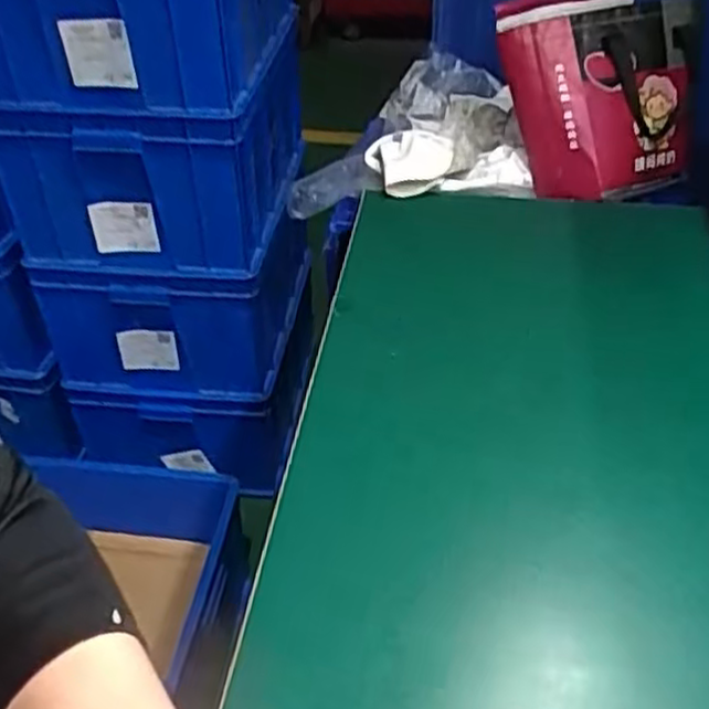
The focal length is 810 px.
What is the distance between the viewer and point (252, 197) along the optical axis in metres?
1.343

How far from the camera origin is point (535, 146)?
1.131 metres

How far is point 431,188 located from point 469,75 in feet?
1.332

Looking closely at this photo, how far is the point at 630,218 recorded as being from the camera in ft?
3.352

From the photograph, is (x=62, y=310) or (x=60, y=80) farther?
(x=62, y=310)

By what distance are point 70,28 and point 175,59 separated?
0.145 m

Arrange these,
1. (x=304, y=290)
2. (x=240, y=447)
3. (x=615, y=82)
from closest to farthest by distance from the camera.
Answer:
(x=615, y=82)
(x=240, y=447)
(x=304, y=290)

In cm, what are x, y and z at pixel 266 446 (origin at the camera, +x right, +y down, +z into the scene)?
(-17.2, 18.1, 160.3)

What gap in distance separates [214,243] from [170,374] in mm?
310

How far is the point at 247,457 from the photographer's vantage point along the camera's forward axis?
163.7cm

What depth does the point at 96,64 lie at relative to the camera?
1.150 metres

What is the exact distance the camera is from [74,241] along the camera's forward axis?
1.361 m

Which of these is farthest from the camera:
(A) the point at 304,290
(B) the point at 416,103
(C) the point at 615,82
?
(A) the point at 304,290

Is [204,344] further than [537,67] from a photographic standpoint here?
Yes

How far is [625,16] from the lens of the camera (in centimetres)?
98.0

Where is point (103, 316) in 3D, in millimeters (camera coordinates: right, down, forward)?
(-444, -68, 1443)

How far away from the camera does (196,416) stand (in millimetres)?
1583

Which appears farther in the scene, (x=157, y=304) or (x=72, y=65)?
(x=157, y=304)

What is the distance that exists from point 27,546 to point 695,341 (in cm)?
77.6

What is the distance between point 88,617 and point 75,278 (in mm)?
1137

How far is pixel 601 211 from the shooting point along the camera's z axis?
1.023 m

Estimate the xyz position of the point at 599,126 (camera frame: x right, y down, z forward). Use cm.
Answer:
(31.5, -29.3, 102.4)

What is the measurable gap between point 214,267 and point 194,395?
31.3 centimetres
